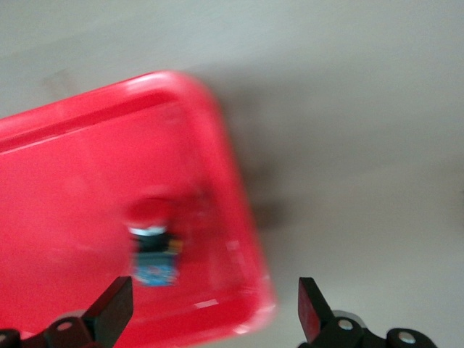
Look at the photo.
Which way to the red tray located at (84, 155) from the tool tip, left or right?
=> Left, judging by the image.
Along the gripper's pointing direction, would the red tray located at (84, 155) lie beyond a 2 inches advance?
=> Yes.
